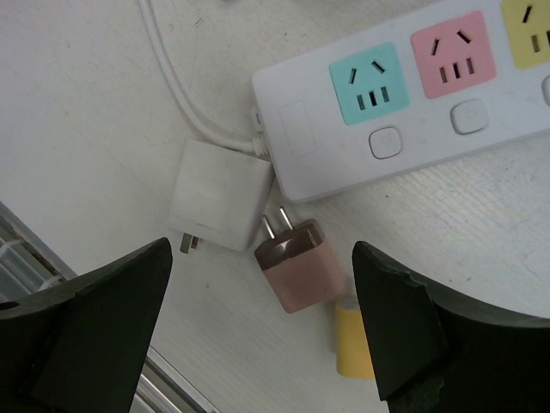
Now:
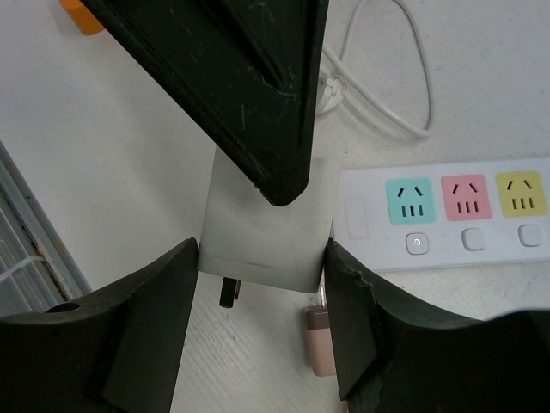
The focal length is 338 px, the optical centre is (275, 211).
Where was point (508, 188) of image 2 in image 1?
[524, 21]
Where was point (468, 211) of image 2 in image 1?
[458, 76]
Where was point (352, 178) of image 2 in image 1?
[284, 74]
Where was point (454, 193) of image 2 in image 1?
[433, 54]
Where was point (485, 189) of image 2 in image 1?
[485, 33]
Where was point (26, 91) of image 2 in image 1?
out of view
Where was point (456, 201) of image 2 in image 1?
[438, 66]
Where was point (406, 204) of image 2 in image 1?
[362, 91]
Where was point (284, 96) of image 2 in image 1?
moved
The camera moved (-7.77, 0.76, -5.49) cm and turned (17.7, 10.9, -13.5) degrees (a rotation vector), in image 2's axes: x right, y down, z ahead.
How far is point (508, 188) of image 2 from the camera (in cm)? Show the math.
Match in image 1: (524, 21)
Lens distortion: small
With the camera's turn undone = (524, 21) rotated by (-17.7, -10.9, 13.5) degrees = (439, 196)
Shift in x = 439 - 508 = -69 px
Pixels from centre = 439 - 275 = 164 px
Depth = (focal length × move right - pixels from centre × move ahead) / shift = (338 × (-7.77) - 164 × (-5.49)) / (-69) = (-2626.26 - (-900.36)) / (-69) = -1725.9 / (-69) = 25.0 cm
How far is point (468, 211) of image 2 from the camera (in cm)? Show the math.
Match in image 1: (458, 76)
Lens distortion: small
With the camera's turn undone = (458, 76) rotated by (-17.7, -10.9, 13.5) degrees = (386, 225)
Shift in x = 386 - 468 = -82 px
Pixels from centre = 386 - 275 = 111 px
Depth = (focal length × move right - pixels from centre × move ahead) / shift = (338 × (-7.77) - 111 × (-5.49)) / (-82) = (-2626.26 - (-609.39)) / (-82) = -2016.87 / (-82) = 24.6 cm
